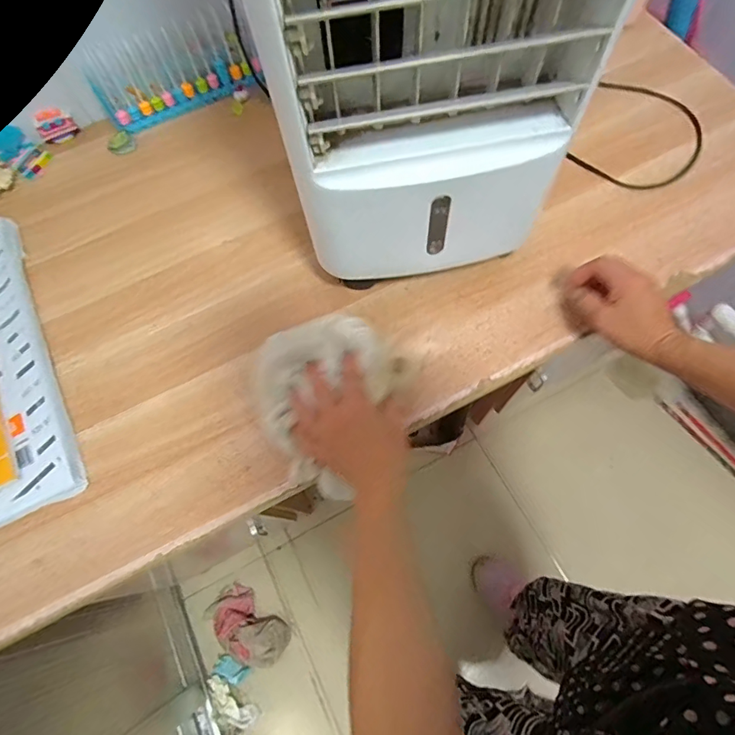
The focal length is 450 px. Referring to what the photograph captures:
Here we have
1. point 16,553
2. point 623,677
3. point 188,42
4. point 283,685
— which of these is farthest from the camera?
point 283,685

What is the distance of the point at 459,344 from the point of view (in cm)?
49.5

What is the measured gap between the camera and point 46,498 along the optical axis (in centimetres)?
44.7

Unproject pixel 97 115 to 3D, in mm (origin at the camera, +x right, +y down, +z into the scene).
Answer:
(-385, -360, 636)

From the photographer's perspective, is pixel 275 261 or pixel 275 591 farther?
pixel 275 591

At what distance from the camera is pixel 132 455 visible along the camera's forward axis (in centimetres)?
47.0

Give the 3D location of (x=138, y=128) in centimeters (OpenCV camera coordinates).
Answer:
(-32.3, -33.7, 62.8)

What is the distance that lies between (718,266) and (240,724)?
3.949ft

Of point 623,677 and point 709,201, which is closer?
point 623,677

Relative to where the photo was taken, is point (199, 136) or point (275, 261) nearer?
point (275, 261)

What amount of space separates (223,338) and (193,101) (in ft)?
1.240

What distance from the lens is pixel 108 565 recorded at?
0.430 meters

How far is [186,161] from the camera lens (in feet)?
2.009

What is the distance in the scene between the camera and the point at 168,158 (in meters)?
0.618

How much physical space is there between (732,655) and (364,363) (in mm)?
324

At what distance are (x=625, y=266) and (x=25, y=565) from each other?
65.8 cm

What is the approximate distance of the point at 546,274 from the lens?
0.519m

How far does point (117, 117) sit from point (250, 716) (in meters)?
1.167

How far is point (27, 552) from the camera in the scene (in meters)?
0.437

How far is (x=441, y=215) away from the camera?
15.41 inches

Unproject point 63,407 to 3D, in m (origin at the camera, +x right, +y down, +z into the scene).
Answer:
(-0.332, 0.044, 0.486)

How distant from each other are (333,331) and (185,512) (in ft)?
0.770

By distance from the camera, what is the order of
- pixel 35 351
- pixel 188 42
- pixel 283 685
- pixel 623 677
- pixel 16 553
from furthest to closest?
pixel 283 685 → pixel 188 42 → pixel 35 351 → pixel 16 553 → pixel 623 677
